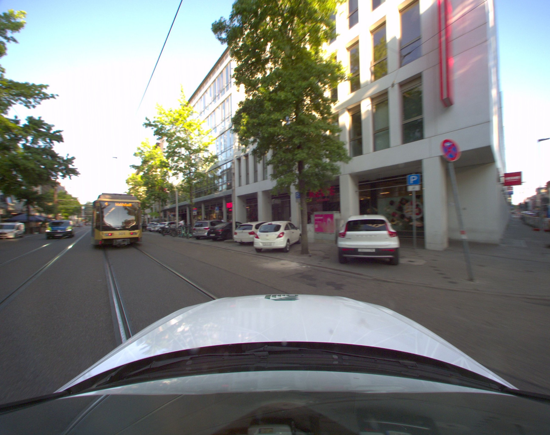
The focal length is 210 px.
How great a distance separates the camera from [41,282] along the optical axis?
18.0 ft

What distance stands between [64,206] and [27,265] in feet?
228

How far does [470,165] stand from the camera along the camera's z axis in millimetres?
10170

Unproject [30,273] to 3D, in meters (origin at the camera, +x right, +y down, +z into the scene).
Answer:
(-7.86, 1.80, 6.51)

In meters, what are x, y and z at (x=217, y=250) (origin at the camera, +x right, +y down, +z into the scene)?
(-3.23, 1.80, 10.82)

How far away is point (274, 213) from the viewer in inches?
861

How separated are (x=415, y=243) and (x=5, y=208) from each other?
5015cm

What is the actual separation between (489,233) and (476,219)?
79cm

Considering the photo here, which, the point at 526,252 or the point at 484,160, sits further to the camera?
the point at 484,160

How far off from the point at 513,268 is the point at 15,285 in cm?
1332

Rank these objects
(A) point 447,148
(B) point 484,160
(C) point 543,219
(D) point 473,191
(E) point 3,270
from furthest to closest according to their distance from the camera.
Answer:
1. (C) point 543,219
2. (D) point 473,191
3. (B) point 484,160
4. (E) point 3,270
5. (A) point 447,148

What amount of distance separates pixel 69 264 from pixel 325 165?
33.9 ft

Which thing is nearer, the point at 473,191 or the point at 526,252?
the point at 526,252

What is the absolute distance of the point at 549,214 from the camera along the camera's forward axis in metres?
18.8

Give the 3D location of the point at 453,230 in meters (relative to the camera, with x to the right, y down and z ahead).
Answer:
(9.07, 0.73, 10.72)

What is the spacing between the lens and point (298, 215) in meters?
14.4

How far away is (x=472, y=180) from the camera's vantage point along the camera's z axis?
10.1m

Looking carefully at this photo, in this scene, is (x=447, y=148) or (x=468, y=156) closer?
(x=447, y=148)

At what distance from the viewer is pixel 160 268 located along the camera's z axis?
6.77m

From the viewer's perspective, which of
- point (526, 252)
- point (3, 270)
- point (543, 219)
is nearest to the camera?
point (3, 270)

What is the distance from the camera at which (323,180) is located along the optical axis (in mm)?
8490

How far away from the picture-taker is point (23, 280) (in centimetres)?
565

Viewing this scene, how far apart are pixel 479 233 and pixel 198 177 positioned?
21594mm
